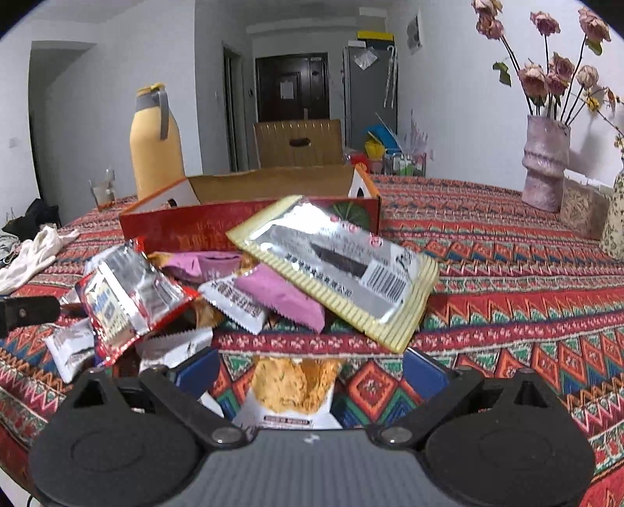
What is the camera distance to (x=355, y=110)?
265.6 cm

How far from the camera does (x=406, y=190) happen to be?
1.967 ft

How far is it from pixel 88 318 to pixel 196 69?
3001mm

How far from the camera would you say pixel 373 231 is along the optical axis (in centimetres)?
31.4

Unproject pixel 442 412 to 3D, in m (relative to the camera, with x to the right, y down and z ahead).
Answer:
(0.032, 0.033, 0.063)

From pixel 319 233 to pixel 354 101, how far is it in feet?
9.96

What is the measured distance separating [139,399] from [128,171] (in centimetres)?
349.7

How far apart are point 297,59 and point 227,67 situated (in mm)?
1470

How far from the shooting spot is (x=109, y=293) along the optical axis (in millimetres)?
196

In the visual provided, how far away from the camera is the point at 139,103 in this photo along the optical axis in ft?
1.75

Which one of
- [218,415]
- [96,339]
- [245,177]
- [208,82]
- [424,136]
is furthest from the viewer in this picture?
[208,82]

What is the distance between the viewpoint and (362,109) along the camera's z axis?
2.65 meters

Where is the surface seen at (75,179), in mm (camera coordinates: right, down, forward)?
(-3044, -1303, 2616)

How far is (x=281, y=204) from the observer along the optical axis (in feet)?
0.89

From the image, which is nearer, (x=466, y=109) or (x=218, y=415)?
(x=218, y=415)

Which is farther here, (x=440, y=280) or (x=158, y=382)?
(x=440, y=280)

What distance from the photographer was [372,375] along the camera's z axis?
181 millimetres

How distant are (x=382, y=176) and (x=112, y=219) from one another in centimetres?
68.5

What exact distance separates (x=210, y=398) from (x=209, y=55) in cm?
348.9

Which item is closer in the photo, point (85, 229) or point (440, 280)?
point (440, 280)

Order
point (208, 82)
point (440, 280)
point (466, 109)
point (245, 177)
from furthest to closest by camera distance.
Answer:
point (208, 82) > point (466, 109) > point (245, 177) > point (440, 280)

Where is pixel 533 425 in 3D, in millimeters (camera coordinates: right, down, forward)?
(52, 34, 47)

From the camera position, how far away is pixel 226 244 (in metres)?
0.33
